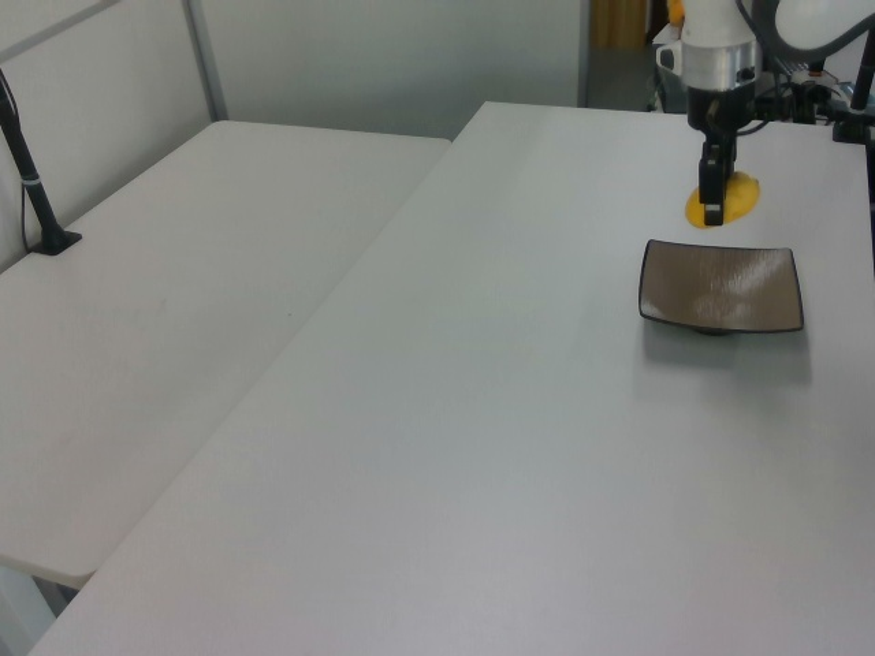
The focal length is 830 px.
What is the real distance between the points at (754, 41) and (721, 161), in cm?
13.3
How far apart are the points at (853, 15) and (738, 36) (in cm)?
14.0
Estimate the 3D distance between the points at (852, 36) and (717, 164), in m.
0.206
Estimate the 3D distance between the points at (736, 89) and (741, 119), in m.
0.036
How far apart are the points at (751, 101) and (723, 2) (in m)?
0.131
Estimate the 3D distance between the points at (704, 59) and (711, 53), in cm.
1.0
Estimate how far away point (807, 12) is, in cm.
77.9
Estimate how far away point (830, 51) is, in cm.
80.8
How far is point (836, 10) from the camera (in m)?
0.774
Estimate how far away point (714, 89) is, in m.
0.948
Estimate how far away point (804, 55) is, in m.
0.814
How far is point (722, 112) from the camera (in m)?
0.956
